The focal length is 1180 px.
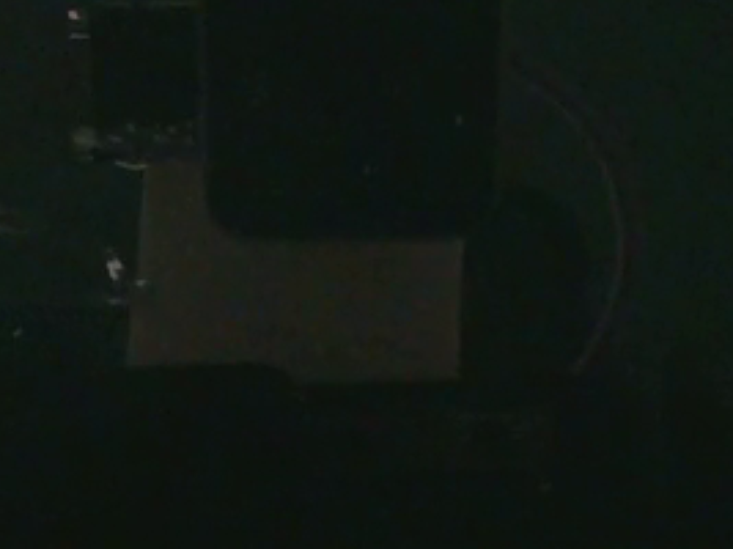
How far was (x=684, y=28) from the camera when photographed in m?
0.093

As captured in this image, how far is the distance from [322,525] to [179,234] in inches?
1.04

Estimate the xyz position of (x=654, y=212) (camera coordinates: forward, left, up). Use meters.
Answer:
(0.095, -0.023, 0.005)

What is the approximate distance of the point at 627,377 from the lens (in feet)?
0.318

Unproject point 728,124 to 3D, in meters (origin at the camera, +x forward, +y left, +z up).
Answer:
(0.095, -0.029, 0.012)

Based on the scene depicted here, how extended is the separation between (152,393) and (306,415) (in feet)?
0.041

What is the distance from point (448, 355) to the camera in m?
0.096

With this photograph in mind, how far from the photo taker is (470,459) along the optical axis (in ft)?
0.318

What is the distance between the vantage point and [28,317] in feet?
0.306

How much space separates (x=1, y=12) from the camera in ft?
0.294

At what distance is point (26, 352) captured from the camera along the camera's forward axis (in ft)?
0.307

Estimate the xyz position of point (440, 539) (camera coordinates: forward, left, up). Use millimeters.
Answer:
(98, -6, -22)

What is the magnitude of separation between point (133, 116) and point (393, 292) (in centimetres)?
2.5

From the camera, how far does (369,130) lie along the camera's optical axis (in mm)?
93

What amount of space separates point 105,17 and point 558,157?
0.037 meters

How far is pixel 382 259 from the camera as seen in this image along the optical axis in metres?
0.094

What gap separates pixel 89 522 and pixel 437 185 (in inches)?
1.54
